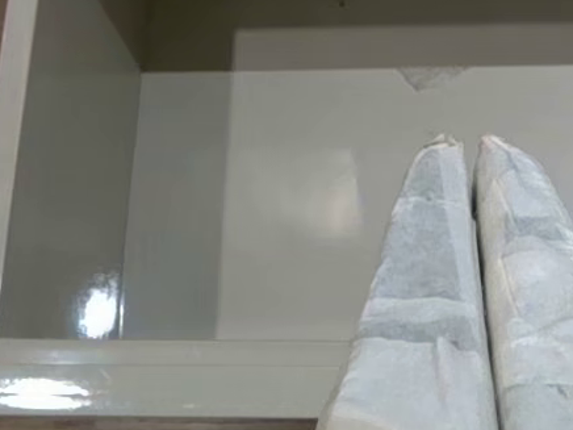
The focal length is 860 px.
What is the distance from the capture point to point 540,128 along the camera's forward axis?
53.4 centimetres

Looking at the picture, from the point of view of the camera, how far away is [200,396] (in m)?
0.375

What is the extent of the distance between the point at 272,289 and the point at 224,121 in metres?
0.120

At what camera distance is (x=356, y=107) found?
22.10 inches

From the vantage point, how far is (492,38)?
0.556m

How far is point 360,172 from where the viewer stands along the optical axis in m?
0.549

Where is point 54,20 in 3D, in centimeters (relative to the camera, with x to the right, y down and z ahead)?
(-11.9, -10.1, 46.1)

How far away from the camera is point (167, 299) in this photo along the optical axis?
1.798 feet

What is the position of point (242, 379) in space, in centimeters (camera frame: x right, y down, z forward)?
(-1.8, 7.1, 37.6)

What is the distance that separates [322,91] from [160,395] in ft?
0.858

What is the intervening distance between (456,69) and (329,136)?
0.095m

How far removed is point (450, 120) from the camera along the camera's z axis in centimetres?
54.6

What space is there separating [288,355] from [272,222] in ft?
0.606

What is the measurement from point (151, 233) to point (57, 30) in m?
0.151

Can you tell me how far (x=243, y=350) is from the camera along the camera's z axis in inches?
15.01

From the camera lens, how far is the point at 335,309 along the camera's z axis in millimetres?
526

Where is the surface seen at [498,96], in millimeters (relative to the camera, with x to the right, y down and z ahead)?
(140, -77, 545)
